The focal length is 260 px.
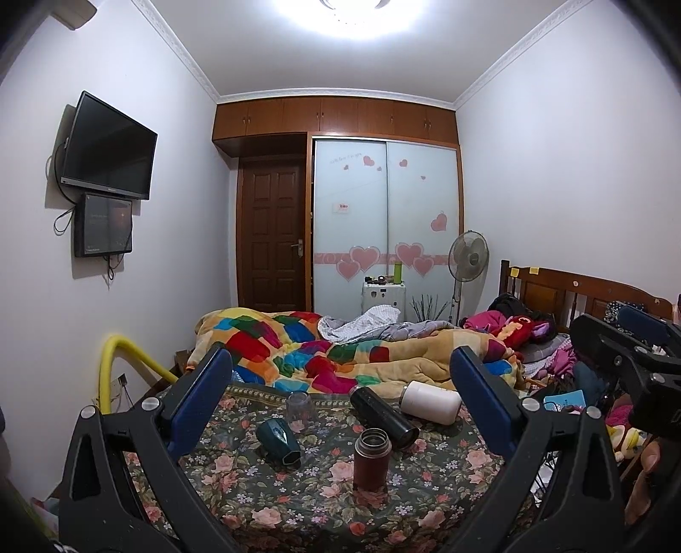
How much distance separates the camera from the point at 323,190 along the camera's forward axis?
7.512 ft

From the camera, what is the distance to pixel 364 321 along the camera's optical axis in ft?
4.205

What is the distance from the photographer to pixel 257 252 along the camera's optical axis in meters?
2.884

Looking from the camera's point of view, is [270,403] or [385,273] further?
[385,273]

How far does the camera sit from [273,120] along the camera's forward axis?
84.11 inches

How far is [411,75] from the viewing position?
1.743 meters

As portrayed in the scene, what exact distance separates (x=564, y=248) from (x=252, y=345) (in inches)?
64.59

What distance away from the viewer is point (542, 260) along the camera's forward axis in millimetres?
1269

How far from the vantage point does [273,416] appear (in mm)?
542

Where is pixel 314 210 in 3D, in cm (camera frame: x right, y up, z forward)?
(-24.0, 57.5, 230.7)

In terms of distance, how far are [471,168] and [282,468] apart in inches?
100.90

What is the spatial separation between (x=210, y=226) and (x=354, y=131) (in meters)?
1.665

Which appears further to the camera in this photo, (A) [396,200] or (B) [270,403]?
(A) [396,200]

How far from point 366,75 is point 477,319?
2.177m

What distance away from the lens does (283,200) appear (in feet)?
9.297

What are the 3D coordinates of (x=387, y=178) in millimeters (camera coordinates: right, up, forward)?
(431, 887, 2291)

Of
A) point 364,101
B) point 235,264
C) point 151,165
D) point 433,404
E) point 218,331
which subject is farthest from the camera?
point 235,264

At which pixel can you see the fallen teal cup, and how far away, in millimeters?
(279,438), 404 millimeters
